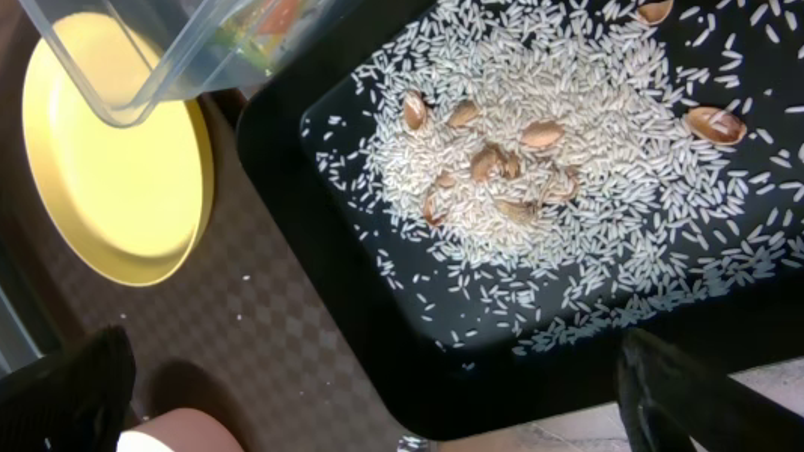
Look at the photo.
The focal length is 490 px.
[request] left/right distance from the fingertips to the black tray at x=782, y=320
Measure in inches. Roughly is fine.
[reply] 6 inches to the right
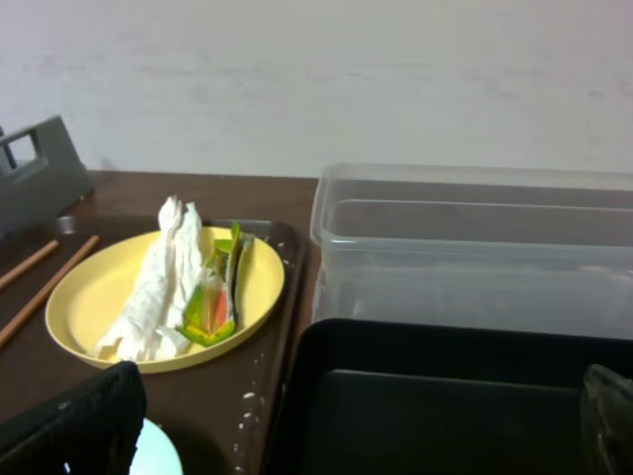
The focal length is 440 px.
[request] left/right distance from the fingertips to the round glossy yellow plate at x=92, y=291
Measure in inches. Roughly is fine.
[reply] 9 inches to the left
